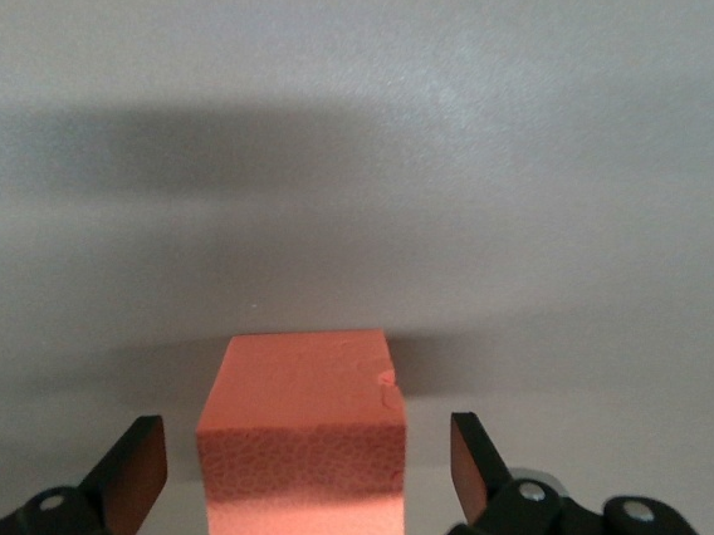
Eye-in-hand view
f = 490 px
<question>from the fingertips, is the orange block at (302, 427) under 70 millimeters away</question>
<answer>Yes</answer>
